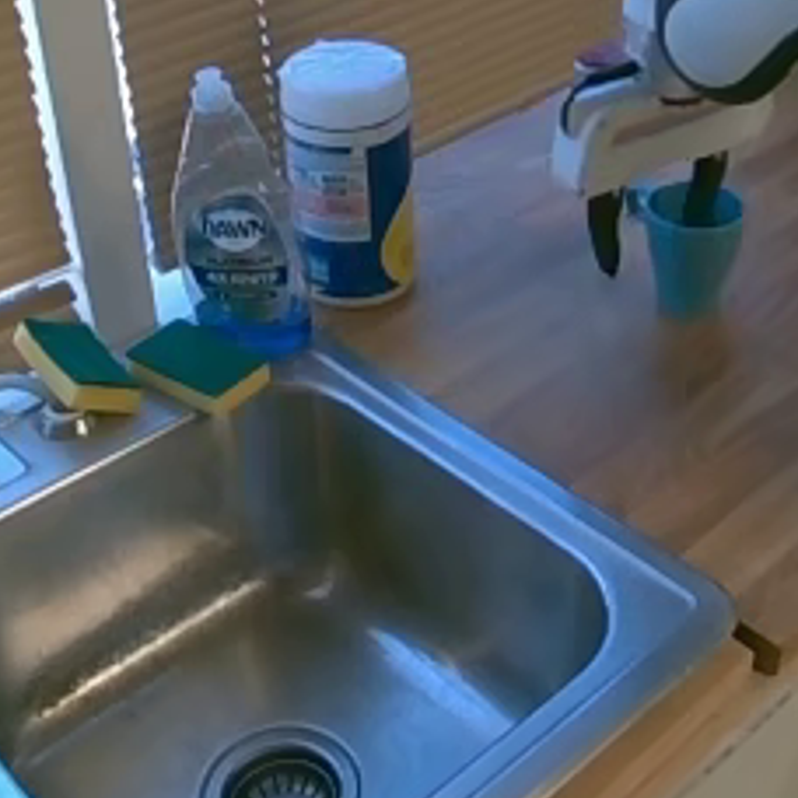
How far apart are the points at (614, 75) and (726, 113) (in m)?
0.121
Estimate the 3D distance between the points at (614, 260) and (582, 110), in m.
0.151
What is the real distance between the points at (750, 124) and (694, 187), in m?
0.070
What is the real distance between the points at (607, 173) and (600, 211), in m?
0.055
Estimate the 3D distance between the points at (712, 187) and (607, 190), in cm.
11.6
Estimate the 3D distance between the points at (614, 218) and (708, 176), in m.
0.096
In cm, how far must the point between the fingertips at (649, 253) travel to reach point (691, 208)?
5.1
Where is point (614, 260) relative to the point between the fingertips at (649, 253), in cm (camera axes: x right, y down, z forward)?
-3.3, 0.4, -4.0
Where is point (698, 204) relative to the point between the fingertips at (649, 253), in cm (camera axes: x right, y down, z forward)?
3.9, -4.0, -0.7
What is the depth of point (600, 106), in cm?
100.7
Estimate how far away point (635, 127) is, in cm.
103.8
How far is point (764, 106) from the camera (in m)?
1.107
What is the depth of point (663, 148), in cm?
106.3
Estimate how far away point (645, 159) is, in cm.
105.8
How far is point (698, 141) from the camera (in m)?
1.083
